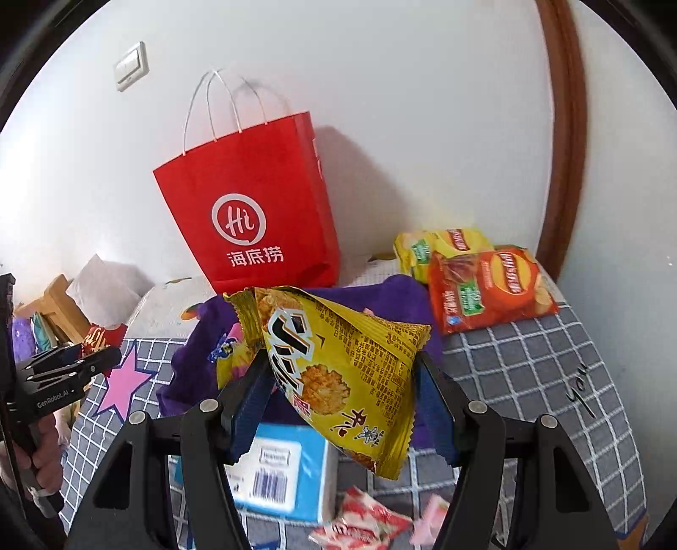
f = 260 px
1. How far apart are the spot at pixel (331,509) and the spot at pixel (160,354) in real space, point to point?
372 millimeters
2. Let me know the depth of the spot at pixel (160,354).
362 millimeters
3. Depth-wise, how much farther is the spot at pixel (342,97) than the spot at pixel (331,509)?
155 millimeters
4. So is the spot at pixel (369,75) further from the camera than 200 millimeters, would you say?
yes
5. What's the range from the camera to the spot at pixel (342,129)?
359 millimeters
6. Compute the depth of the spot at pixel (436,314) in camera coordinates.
313 millimeters
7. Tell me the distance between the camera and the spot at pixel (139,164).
363 millimeters
